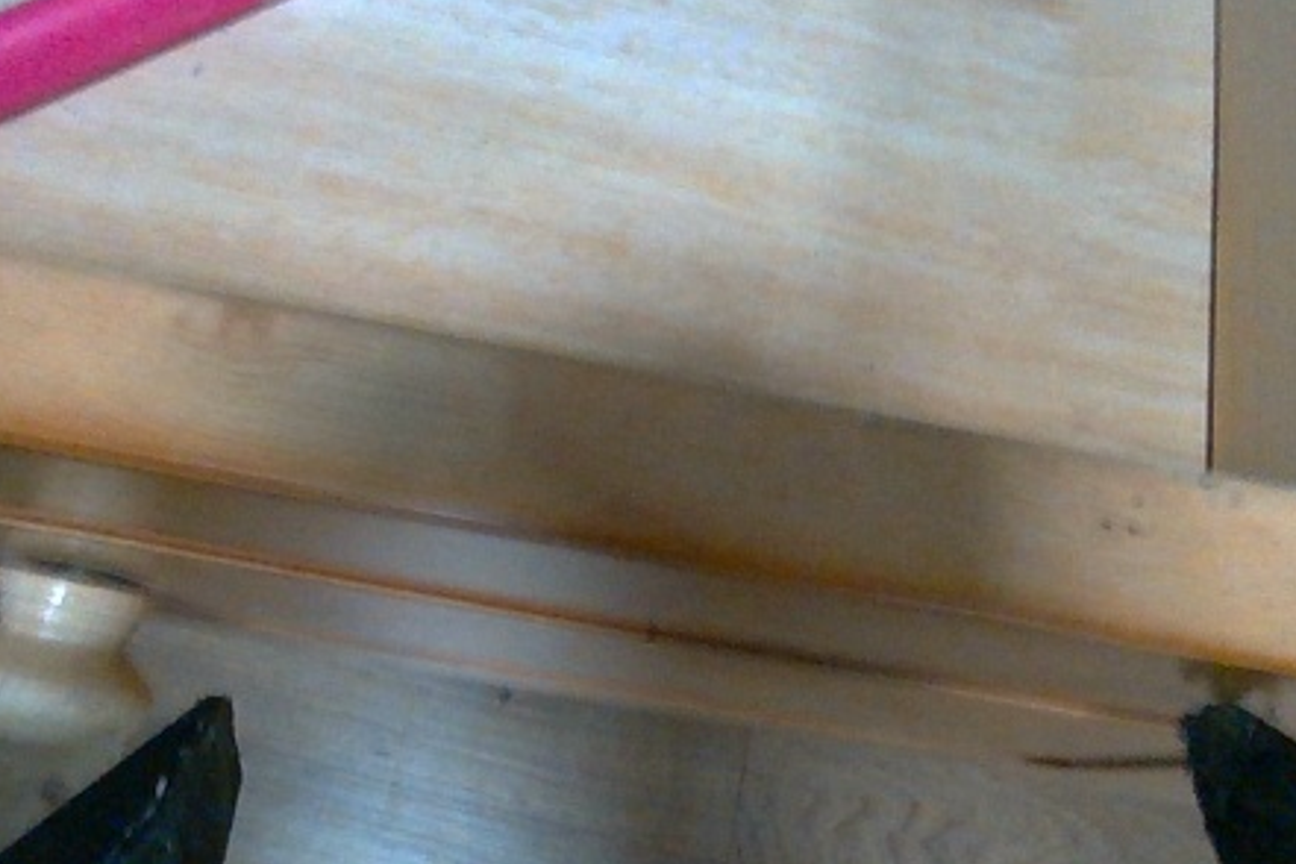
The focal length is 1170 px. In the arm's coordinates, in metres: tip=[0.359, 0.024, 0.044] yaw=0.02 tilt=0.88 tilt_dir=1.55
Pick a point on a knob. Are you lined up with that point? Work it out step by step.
Knob: at (48, 645)
Going straight down, the gripper lands at: (557, 850)
Error right in the picture ~ -0.072 m
Error up in the picture ~ 0.012 m
Picture right, in the arm's axes = (cos(yaw), sin(yaw)) = (cos(0.02), sin(0.02)) = (1.000, 0.020)
Picture up, in the arm's axes = (-sin(yaw), cos(yaw)) = (-0.020, 1.000)
Move = error right * picture right + error up * picture up = -0.072 * (1.000, 0.020) + 0.012 * (-0.020, 1.000) = (-0.072, 0.011) m
New position = tip + move = (0.359, 0.024) + (-0.072, 0.011) = (0.287, 0.035) m
Length of the move = sqrt((-0.072)**2 + 0.011**2) = 0.073 m
Lined up (within 0.02 m)? 0.073 >= 0.02, so no
